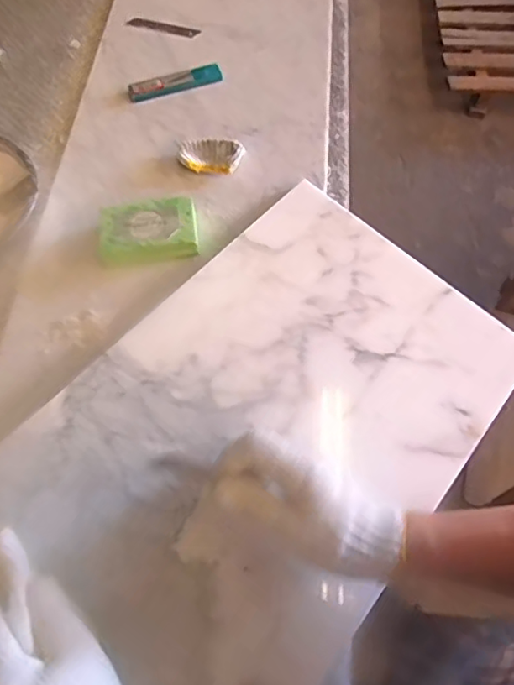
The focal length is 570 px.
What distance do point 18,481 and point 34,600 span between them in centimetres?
9.9

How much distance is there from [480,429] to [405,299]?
14.3 centimetres

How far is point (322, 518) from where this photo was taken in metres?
0.392

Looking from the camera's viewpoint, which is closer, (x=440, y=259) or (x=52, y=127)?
(x=52, y=127)

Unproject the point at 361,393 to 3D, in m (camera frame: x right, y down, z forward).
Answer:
(0.097, 0.044, 0.515)

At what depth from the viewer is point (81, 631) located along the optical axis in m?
0.404

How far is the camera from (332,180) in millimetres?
628

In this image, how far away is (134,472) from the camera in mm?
475

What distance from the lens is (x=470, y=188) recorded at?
1.563 metres

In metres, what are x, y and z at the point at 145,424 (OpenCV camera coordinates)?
(-0.090, 0.065, 0.488)

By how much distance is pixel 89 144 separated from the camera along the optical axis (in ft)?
2.110

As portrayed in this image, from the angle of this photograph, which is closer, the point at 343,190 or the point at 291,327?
the point at 291,327

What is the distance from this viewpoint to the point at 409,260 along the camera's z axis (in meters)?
0.577

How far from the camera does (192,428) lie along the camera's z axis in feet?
1.611

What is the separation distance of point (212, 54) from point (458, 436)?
0.546m

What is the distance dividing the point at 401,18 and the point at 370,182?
0.751 metres

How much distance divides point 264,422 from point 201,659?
0.177 metres

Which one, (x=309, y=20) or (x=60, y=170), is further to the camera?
(x=309, y=20)

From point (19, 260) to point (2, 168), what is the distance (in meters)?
0.106

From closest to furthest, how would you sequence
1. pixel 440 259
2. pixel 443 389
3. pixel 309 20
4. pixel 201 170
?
pixel 443 389 < pixel 201 170 < pixel 309 20 < pixel 440 259

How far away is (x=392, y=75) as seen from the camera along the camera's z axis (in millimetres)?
1584

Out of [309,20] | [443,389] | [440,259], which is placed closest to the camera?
[443,389]

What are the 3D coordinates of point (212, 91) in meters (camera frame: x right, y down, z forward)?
(-0.052, -0.309, 0.677)
